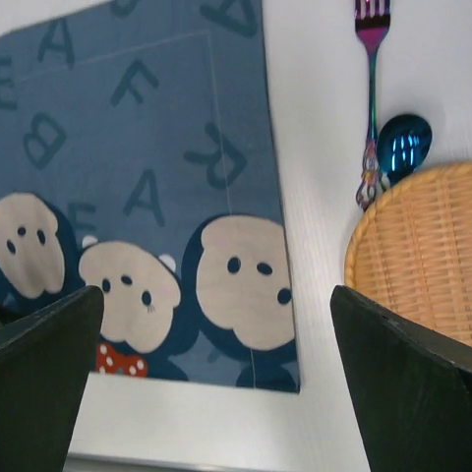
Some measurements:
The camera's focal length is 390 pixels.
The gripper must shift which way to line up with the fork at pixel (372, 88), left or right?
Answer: Right
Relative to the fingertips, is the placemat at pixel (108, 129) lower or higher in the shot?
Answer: Higher
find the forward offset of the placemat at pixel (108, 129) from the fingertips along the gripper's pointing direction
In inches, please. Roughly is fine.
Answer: 11in
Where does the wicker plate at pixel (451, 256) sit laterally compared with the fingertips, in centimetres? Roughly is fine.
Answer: Right by 19cm
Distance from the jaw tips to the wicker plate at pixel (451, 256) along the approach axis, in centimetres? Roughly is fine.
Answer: 11cm
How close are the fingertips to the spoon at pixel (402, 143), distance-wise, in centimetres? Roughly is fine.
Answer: 22cm
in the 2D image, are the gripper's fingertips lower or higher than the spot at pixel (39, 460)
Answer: Higher
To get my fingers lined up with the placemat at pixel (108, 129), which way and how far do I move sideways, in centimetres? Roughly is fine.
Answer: Left by 12cm
